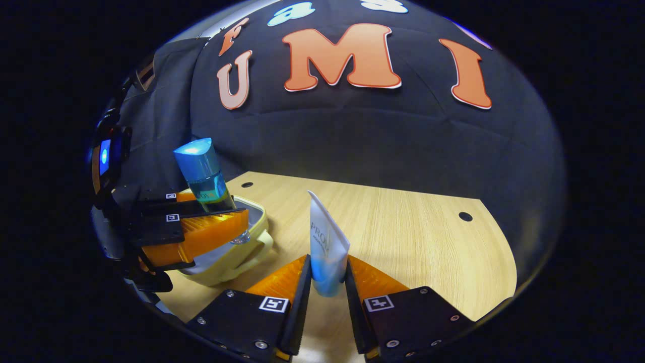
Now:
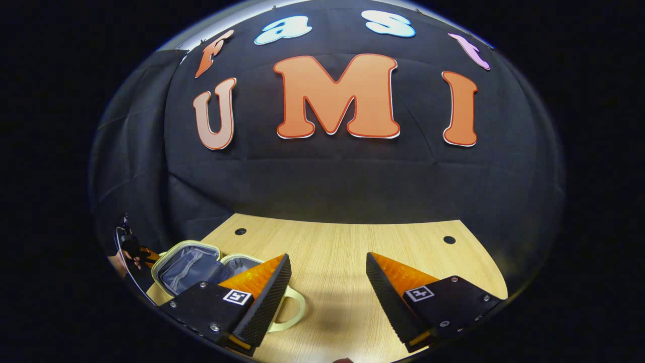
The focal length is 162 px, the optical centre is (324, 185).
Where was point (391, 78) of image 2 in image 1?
[386, 40]
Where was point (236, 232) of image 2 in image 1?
[243, 185]
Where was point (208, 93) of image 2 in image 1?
[229, 64]
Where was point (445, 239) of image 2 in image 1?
[461, 215]
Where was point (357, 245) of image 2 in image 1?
[358, 205]
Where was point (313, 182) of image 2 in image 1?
[318, 134]
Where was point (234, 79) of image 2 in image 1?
[250, 51]
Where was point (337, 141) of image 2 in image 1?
[339, 91]
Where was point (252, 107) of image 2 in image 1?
[265, 70]
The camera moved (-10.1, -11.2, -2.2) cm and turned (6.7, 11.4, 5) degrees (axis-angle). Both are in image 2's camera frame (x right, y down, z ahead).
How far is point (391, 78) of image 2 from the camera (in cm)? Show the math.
Same point in image 1: (386, 40)
Lens distortion: too large to triangulate
Estimated depth ~ 32.7 cm
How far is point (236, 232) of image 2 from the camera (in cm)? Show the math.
Same point in image 1: (243, 185)
Lens distortion: too large to triangulate
Estimated depth ~ 58.8 cm
